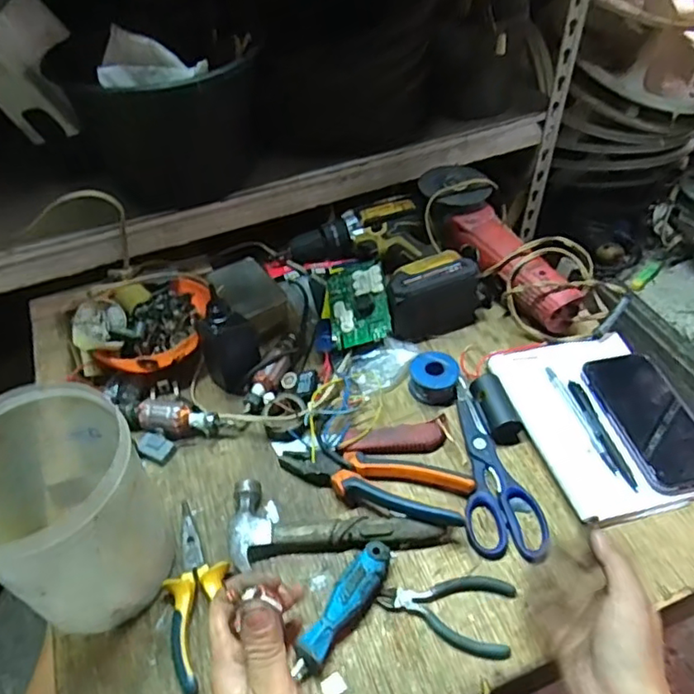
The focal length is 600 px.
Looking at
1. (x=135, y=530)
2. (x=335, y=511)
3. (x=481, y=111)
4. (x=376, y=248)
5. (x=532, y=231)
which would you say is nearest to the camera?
(x=135, y=530)

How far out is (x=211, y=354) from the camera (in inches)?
26.00

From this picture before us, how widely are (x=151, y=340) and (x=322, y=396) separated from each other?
8.05 inches

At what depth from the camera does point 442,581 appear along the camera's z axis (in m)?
0.534

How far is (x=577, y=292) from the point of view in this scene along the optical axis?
2.259 ft

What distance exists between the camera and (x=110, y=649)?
50.4 cm

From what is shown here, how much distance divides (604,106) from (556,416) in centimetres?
58.0

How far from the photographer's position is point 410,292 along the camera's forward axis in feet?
2.226

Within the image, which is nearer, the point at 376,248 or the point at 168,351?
the point at 168,351

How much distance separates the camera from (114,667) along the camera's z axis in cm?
49.4

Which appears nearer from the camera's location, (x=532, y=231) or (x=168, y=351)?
(x=168, y=351)

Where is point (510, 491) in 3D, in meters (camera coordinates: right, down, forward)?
(0.157, 0.139, 0.576)

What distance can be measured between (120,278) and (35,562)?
0.383 meters

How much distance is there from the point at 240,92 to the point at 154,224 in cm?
20.1

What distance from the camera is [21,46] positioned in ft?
2.299

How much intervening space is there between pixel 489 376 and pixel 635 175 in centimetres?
59.6

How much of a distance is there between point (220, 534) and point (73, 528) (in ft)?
0.620

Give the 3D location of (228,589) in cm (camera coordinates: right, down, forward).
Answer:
(-6.8, 13.8, 34.1)

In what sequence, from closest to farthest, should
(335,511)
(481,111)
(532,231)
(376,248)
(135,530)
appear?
(135,530) < (335,511) < (376,248) < (481,111) < (532,231)

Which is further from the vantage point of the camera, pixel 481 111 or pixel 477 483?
pixel 481 111

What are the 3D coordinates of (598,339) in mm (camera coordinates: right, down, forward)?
(296, -9, 704)

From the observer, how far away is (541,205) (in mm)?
1034

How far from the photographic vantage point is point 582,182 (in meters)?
1.032
